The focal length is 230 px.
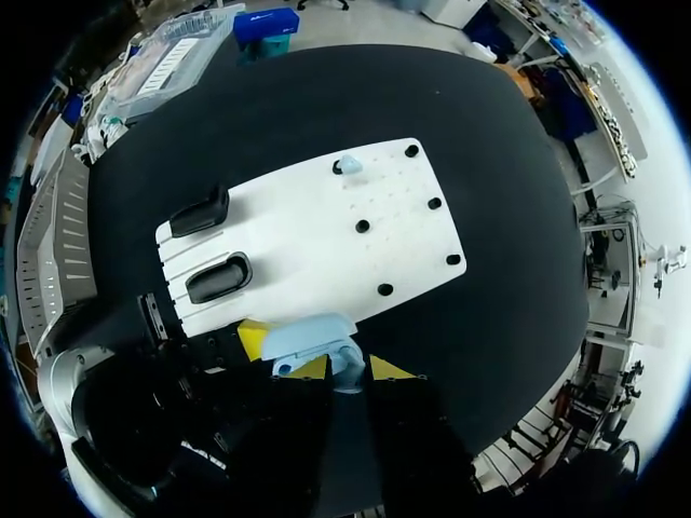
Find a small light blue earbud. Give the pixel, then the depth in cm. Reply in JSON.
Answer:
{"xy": [348, 354], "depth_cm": 10.5}

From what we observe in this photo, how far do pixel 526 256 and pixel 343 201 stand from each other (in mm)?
267

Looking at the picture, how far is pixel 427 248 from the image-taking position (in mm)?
216

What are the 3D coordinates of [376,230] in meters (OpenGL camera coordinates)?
(0.024, 0.037, -0.207)

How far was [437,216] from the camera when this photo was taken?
0.22 m

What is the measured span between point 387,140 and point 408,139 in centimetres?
2.4

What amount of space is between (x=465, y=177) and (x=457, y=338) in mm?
192

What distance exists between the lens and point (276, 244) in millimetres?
192

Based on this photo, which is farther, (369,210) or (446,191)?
(446,191)

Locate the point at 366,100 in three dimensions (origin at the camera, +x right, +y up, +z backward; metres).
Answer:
(0.019, 0.200, -0.213)

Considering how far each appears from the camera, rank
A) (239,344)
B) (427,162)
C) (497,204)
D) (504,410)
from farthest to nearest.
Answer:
1. (504,410)
2. (497,204)
3. (427,162)
4. (239,344)

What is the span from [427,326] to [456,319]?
0.129ft

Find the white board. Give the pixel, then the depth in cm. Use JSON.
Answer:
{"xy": [323, 247], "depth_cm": 19.9}

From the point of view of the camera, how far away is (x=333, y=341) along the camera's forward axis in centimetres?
10.3

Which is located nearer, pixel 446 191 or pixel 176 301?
pixel 176 301

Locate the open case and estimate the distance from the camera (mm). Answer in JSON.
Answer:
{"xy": [308, 337], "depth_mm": 99}

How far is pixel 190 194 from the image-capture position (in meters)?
0.18

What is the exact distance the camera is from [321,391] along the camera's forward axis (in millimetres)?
79

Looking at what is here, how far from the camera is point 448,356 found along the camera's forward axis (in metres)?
0.23

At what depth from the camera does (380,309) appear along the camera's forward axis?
20.9cm
